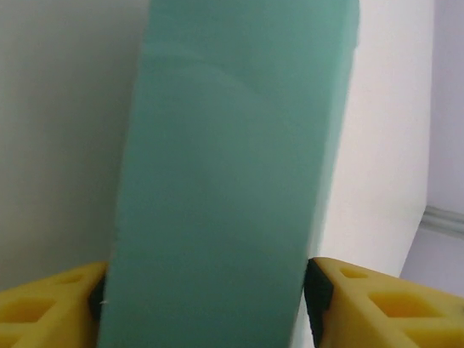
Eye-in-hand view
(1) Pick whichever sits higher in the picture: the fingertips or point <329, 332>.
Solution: In the picture, the fingertips appear higher than point <329, 332>.
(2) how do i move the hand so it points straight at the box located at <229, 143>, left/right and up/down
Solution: Go 0.3 cm right and 4.5 cm up.
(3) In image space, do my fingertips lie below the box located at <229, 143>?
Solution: Yes.
